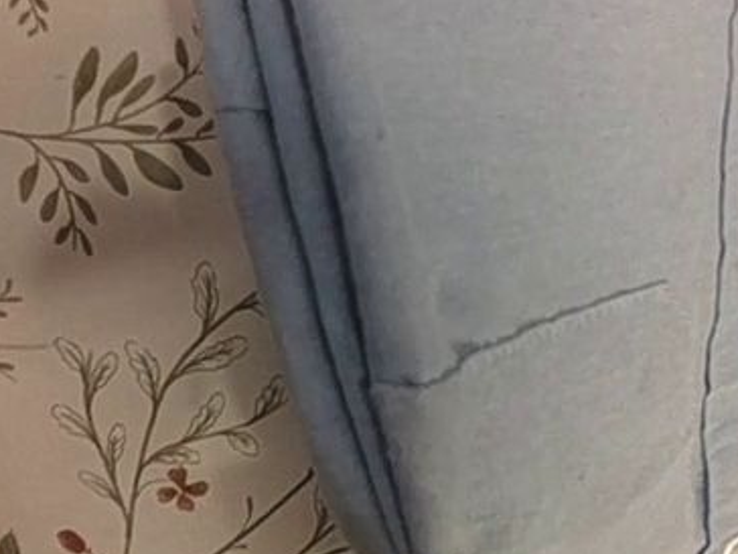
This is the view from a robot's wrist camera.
- What's the distance to the spot at pixel (736,238) from the camera position?
- 19.2 centimetres.
- 30 centimetres — is the spot at pixel (256,455) closer than that to the camera? True or false?
- True.
- how far away is the spot at pixel (238,358) from the camera in this shot
- 16.7 centimetres.
- Give me the range from the camera to the spot at pixel (130,528).
- 16.3 centimetres.
- Of the spot at pixel (195,104) and the spot at pixel (720,325), which is a longer way from the camera?
- The spot at pixel (720,325).
- How far into the scene is the spot at pixel (69,443), counting from the camera?
- 15.6 centimetres.
